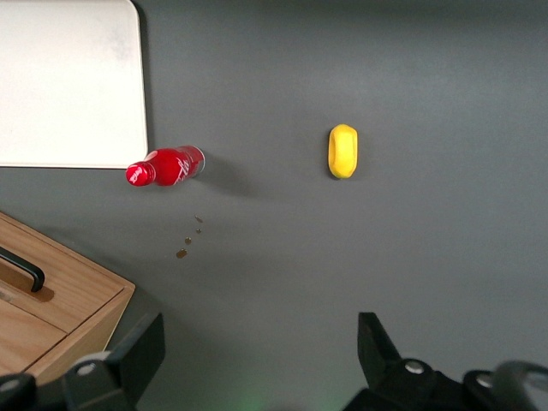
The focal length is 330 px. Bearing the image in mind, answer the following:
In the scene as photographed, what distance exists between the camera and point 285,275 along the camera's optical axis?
58.9cm

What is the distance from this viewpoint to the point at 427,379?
0.089m

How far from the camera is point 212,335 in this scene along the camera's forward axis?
2.040ft

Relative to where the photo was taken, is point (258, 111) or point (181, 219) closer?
point (258, 111)

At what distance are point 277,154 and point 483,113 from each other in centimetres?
33.0

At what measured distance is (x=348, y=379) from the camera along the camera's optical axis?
2.066ft

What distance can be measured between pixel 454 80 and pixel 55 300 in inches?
27.06

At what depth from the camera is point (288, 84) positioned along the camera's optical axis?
20.38 inches

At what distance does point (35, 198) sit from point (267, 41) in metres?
0.485

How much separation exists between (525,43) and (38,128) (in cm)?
78.4

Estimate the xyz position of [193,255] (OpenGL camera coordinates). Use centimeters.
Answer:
(-15.0, -8.9, -58.9)

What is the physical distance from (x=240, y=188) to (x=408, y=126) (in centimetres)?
29.1

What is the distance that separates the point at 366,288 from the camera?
587mm

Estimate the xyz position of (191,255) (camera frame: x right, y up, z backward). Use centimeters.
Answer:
(-15.5, -8.9, -58.9)

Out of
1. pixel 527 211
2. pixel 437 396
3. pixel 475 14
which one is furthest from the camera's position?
pixel 527 211

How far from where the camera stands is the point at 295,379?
2.082 ft

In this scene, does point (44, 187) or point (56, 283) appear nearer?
point (56, 283)

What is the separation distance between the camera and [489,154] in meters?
0.527

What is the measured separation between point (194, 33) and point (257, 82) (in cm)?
12.1

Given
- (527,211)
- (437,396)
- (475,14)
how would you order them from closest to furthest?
1. (437,396)
2. (475,14)
3. (527,211)

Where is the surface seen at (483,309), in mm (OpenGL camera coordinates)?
(368, -186, -586)

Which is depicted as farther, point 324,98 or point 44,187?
point 44,187

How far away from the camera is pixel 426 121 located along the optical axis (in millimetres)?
520
